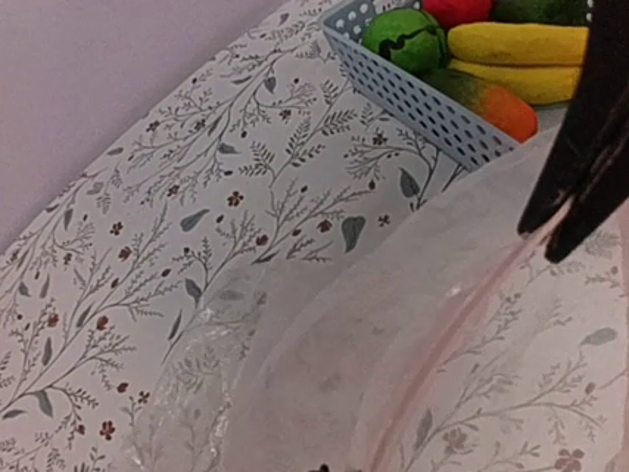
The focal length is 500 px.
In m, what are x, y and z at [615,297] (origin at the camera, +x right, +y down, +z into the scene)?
(0.202, 0.042, 0.296)

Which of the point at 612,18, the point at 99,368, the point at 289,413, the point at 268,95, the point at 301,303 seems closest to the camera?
the point at 612,18

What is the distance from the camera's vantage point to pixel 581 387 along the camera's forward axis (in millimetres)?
276

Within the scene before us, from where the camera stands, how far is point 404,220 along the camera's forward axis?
0.387 meters

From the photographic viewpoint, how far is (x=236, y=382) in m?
0.363

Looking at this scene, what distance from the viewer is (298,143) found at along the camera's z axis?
0.473m

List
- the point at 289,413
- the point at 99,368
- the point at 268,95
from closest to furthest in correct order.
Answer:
the point at 289,413
the point at 99,368
the point at 268,95

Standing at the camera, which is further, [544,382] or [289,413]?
[289,413]

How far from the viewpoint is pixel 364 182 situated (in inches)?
16.60

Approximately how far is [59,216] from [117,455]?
1.032ft

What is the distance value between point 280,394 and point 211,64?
1.432 feet

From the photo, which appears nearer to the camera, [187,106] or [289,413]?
[289,413]

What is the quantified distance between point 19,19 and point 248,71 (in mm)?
275

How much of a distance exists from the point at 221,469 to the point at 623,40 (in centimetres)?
34.9

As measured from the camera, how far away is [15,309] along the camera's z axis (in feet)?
1.636

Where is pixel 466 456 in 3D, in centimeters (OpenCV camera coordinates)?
(9.3, 13.6, 28.0)

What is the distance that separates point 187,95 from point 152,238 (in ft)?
0.679

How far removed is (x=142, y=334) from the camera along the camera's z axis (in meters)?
0.418

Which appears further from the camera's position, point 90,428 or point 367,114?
point 367,114

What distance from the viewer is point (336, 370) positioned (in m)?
0.342

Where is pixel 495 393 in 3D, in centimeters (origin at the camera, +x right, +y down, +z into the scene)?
(11.4, 10.0, 29.5)

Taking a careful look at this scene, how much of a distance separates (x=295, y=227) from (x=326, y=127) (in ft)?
0.371

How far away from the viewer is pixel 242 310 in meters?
0.395
